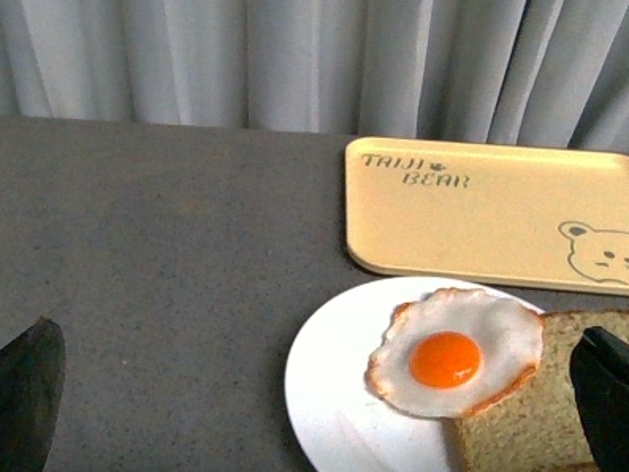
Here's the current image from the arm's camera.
- Please compute the straight-line distance between the spot at (157,103) and the spot at (403,392). I need it in cm. Roughly is fine.
- I get 45 cm.
- the camera and the spot at (106,411) less than 20 cm apart?
- No.
- is the spot at (347,469) more distant from the lens than the spot at (606,216)
- No.
- If you measured from the camera, would the spot at (403,392) or the spot at (56,249) be closer?
- The spot at (403,392), it seems.
- Now determine: the spot at (157,103) or the spot at (420,200), which is farther from the camera?
- The spot at (157,103) lies farther out.
